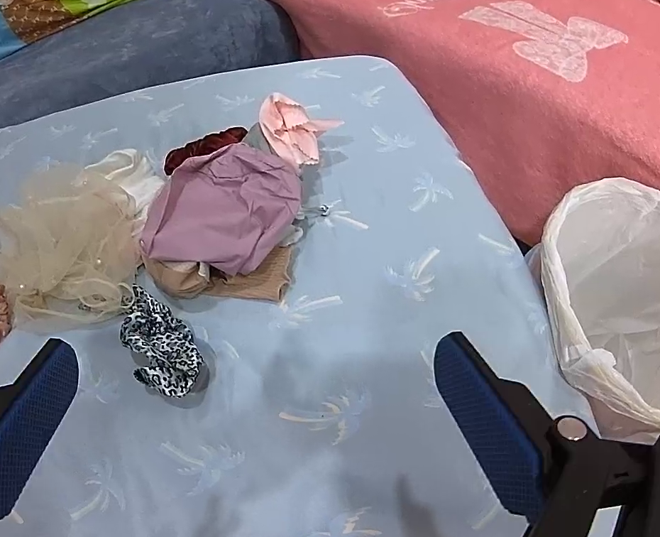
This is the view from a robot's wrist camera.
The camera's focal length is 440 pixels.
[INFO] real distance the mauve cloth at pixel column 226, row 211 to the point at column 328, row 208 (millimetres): 105
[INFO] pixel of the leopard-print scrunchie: column 162, row 346
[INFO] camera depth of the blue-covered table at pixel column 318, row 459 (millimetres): 253
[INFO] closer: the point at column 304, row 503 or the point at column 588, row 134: point at column 304, row 503
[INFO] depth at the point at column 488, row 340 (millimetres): 296
